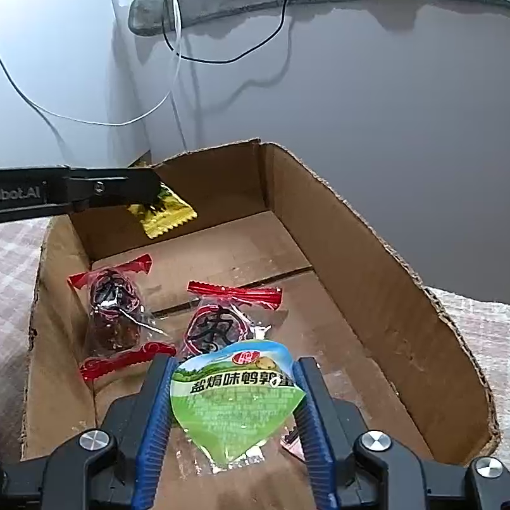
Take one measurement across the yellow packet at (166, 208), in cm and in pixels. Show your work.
Real size ≈ 2.6 cm
Endpoints: (141, 226), (182, 198)
Size in the image = √((182 − 141)² + (226 − 198)²) = 50 px
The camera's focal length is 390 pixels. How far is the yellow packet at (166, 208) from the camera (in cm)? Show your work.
Distance from the camera = focal length × real size / size in the image = 390 × 2.6 / 50 = 20.3 cm
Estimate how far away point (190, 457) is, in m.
0.171
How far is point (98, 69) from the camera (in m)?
0.618
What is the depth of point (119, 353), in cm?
21.5
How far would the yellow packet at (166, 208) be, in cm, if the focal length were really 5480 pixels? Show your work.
Distance from the camera = focal length × real size / size in the image = 5480 × 2.6 / 50 = 285.0 cm
